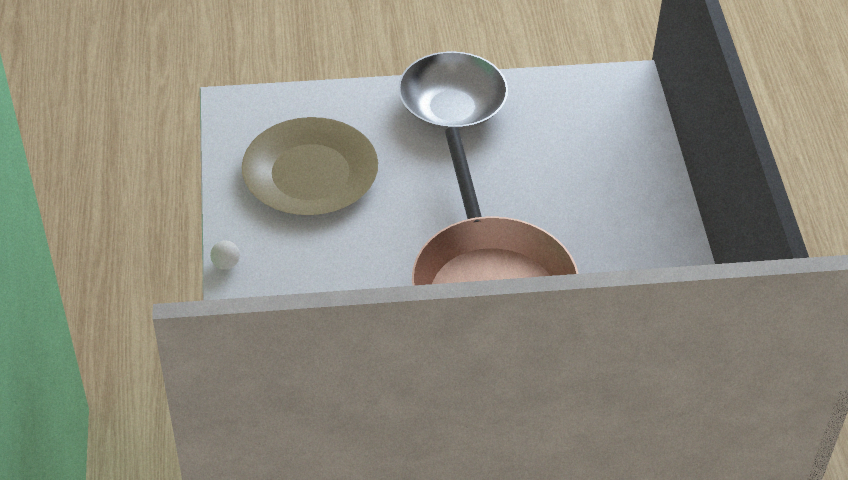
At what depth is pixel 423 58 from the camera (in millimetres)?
2546

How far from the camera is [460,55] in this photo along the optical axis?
2.557 m

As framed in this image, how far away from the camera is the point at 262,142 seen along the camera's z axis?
244.9cm

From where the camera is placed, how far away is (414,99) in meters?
2.523

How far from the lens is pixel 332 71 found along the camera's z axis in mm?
3879

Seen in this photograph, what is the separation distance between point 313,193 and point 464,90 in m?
0.331

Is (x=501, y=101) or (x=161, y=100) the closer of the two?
(x=501, y=101)

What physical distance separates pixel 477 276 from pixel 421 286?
674mm

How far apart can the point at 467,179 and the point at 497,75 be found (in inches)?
10.21

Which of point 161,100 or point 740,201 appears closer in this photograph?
point 740,201

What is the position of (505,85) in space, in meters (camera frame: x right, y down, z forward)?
(0.130, -0.247, 2.506)

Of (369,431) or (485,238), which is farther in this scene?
(485,238)

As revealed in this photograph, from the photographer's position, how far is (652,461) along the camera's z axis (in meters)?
1.887

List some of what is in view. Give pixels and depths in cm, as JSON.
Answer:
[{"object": "bowl", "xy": [453, 90], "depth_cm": 255.2}, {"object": "plate", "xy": [309, 166], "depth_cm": 243.3}]

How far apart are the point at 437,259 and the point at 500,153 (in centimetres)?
25.8

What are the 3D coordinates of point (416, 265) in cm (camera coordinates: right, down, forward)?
(-1.1, 3.7, 225.1)

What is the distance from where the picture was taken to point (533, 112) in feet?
8.291

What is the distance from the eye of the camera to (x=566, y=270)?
2.266 m
